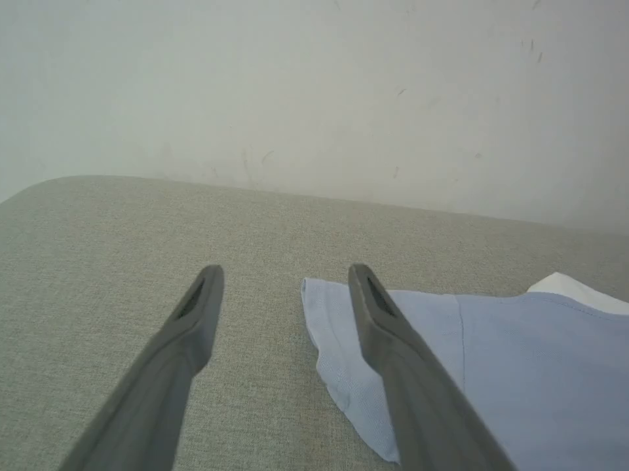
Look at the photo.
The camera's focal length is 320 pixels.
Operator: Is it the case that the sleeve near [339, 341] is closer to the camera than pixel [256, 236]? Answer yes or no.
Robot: Yes
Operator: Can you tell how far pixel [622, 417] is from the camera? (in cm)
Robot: Approximately 21 centimetres
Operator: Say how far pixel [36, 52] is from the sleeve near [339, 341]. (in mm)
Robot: Approximately 649 millimetres
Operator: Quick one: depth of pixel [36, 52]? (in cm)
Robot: Approximately 49 centimetres
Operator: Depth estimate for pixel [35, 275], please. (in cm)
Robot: Approximately 27 centimetres
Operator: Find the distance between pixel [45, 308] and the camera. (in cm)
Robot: Approximately 24 centimetres
